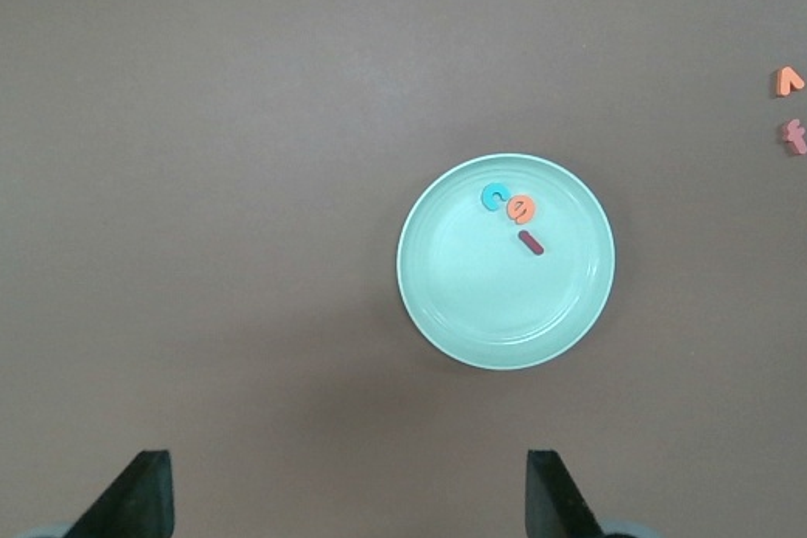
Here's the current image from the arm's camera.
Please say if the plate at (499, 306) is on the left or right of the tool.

Right, as far as I can tell.

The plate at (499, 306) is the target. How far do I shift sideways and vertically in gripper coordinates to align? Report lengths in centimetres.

Go 11.3 cm to the right and 3.8 cm down.

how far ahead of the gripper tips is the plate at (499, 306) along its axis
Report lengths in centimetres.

Approx. 39.6 cm.

